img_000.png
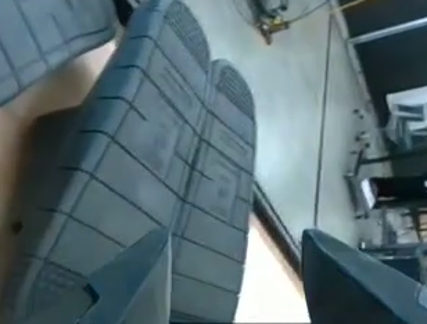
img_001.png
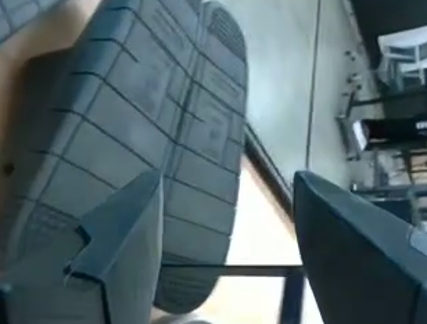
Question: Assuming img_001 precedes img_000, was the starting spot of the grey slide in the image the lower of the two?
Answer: No.

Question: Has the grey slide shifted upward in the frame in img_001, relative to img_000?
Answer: Yes.

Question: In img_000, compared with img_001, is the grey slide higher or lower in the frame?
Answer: Lower.

